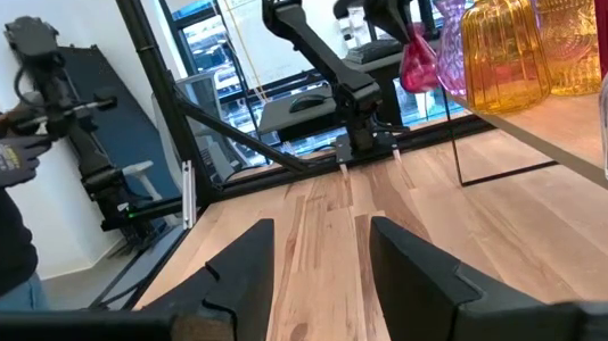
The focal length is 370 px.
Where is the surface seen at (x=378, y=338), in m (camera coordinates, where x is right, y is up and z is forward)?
(0.066, -0.149, 0.331)

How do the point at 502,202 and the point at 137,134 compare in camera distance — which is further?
the point at 137,134

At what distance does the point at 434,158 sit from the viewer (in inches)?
26.54

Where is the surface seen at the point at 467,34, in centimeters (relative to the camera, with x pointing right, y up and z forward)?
(14.1, 11.7, 32.4)

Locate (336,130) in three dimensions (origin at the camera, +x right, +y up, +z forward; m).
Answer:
(0.097, 0.122, 1.126)

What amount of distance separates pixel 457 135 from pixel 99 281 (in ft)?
9.22

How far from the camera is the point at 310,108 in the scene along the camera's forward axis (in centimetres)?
120.1

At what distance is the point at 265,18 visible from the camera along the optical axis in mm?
780

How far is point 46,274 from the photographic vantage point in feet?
9.98

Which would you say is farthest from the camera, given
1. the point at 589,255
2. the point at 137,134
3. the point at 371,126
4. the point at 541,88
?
the point at 137,134

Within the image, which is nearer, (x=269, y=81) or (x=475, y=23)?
(x=475, y=23)

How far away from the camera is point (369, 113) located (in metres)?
0.74

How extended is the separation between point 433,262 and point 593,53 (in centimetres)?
31.4

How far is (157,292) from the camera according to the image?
0.52 m

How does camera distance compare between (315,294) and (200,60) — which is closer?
(315,294)

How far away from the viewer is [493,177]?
53.8 cm

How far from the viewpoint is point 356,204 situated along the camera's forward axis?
596mm

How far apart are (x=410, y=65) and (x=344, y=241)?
0.29 m

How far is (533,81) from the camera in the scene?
12.16 inches

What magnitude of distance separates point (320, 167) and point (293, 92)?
9.180 feet

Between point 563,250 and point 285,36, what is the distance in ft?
2.03

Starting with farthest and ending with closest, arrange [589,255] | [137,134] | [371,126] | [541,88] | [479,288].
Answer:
[137,134] → [371,126] → [589,255] → [541,88] → [479,288]

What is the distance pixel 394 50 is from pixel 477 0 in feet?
2.93
